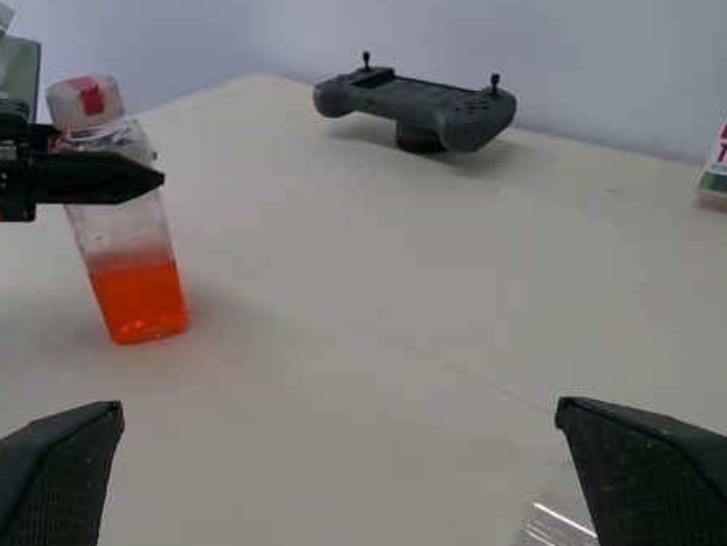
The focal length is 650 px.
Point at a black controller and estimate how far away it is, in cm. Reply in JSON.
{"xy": [439, 117], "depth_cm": 58.7}
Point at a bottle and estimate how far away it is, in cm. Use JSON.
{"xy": [125, 240], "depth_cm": 37.7}
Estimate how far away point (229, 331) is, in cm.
42.8
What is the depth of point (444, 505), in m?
0.30
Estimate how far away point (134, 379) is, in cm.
39.5
